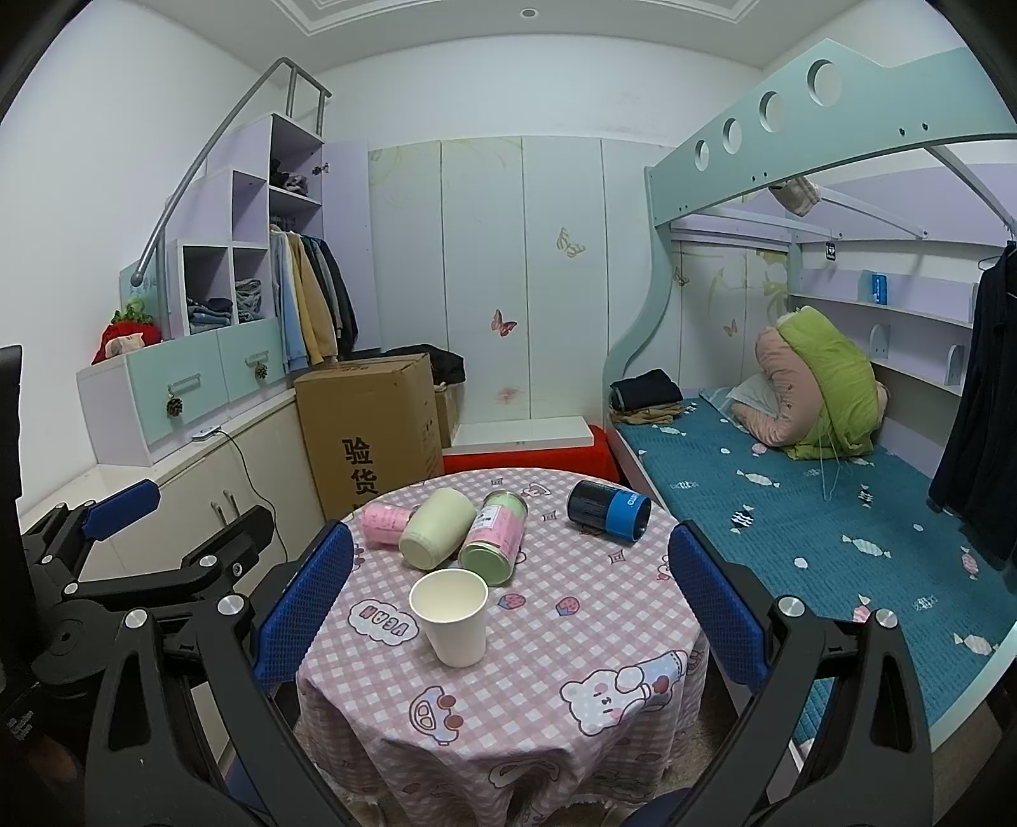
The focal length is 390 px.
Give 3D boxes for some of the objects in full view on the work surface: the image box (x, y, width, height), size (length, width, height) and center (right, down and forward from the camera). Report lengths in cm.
- white paper cup: [409, 569, 79, 99], [7.4, 6.8, 8.6], [-5.6, 21.3, 35.0] cm

